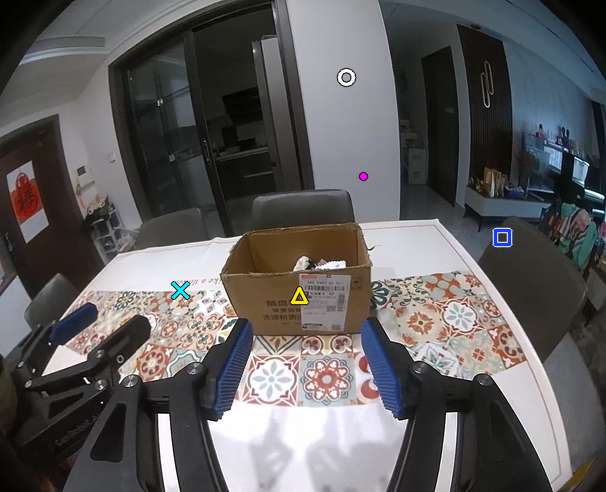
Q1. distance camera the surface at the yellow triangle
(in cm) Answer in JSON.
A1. {"answer_cm": 35.4}

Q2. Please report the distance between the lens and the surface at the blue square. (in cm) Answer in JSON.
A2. {"answer_cm": 47.5}

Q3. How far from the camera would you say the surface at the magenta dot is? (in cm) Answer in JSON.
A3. {"answer_cm": 143.9}

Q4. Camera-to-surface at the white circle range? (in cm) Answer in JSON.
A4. {"answer_cm": 107.5}

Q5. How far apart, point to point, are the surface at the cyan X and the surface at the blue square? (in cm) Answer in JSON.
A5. {"answer_cm": 91.3}

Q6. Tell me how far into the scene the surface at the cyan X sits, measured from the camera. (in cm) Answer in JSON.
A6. {"answer_cm": 58.7}

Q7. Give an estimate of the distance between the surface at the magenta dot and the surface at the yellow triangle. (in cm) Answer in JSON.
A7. {"answer_cm": 130.2}

